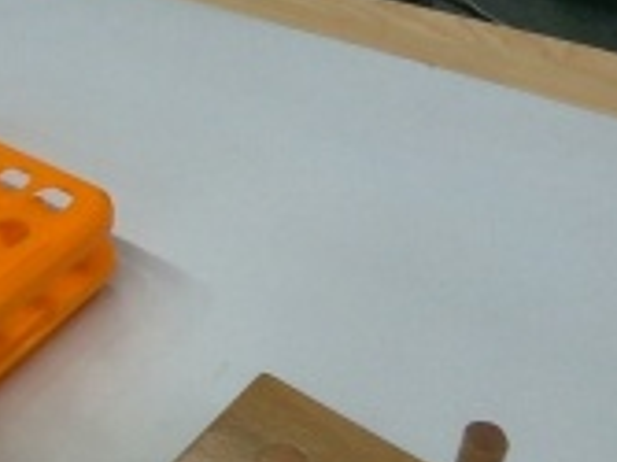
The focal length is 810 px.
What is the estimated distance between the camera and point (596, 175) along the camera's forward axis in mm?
376

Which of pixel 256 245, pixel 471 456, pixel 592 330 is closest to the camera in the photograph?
pixel 471 456

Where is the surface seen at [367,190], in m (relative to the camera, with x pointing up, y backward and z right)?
(0.017, -0.365, 0.024)

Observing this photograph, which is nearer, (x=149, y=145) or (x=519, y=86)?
(x=149, y=145)

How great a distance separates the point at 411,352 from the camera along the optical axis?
295mm

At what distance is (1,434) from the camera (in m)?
0.26

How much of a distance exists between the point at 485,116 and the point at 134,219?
0.18 m

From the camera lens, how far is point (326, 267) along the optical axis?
12.85 inches

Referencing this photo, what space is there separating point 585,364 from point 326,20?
30.6 centimetres

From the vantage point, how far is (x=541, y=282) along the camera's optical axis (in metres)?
0.32

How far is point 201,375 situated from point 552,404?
0.384 feet

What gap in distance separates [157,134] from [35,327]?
150 millimetres

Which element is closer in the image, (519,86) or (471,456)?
(471,456)

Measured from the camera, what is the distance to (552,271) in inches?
12.93

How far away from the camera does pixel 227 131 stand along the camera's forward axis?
39.9 cm

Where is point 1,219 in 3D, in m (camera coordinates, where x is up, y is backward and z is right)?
(0.004, -0.273, -0.109)

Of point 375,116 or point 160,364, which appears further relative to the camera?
point 375,116

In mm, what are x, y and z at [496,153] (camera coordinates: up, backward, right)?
(34, -386, 82)

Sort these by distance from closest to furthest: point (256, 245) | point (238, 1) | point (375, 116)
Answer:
point (256, 245) < point (375, 116) < point (238, 1)

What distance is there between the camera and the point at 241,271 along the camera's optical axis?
1.062 ft

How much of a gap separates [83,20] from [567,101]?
282mm

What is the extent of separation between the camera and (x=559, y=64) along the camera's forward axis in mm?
485

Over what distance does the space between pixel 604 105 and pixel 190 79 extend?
0.707ft
